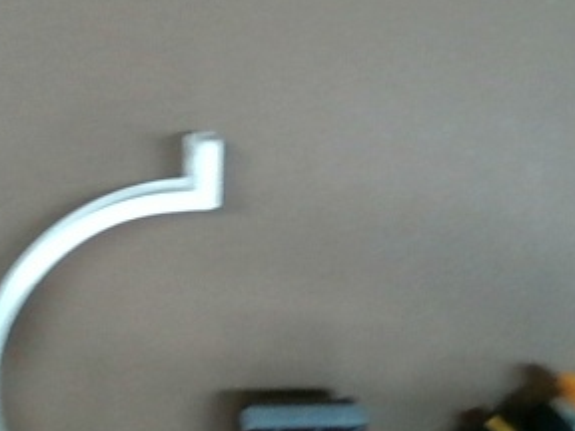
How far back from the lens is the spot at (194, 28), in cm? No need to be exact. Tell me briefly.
From where the picture was taken, the spot at (194, 28) is about 29 cm away.
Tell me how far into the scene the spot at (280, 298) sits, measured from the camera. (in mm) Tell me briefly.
Along the camera's viewing axis, the spot at (280, 298) is 313 mm out.
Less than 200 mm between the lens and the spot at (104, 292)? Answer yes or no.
no
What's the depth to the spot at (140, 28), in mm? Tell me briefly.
From the lens, the spot at (140, 28) is about 287 mm away.
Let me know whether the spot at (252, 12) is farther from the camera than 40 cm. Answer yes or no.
no
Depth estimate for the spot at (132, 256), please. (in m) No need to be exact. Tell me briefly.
From where the picture was taken, the spot at (132, 256) is about 0.29 m away.
